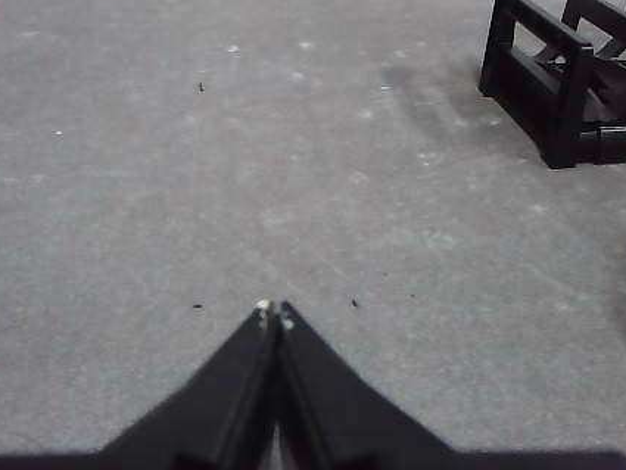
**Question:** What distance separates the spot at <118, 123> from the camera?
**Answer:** 44.1 centimetres or so.

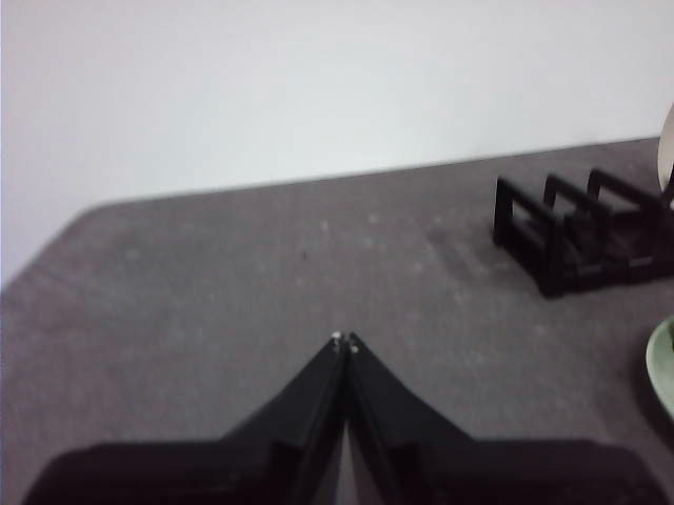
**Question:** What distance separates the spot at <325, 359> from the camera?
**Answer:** 11.3 centimetres or so.

